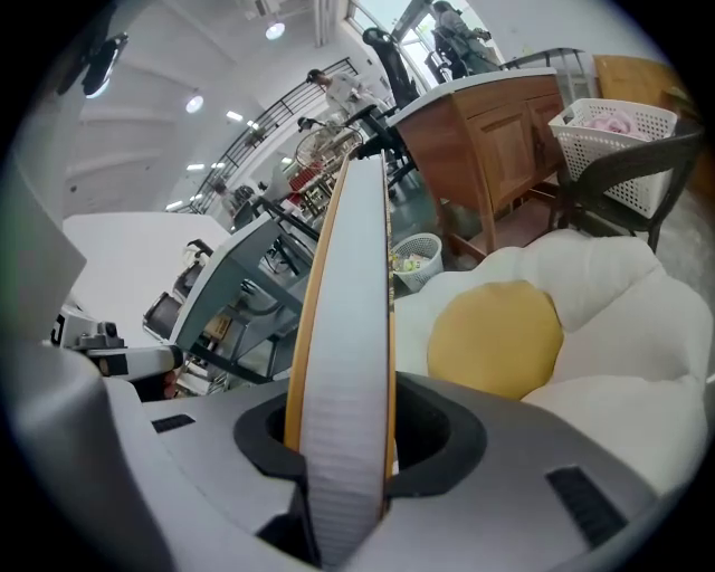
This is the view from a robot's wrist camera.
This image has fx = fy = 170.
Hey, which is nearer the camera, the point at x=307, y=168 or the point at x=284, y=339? The point at x=284, y=339.
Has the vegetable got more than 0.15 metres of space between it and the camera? Can't see any vegetable.
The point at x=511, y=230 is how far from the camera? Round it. Around 0.65 metres.
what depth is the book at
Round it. Around 0.07 metres.
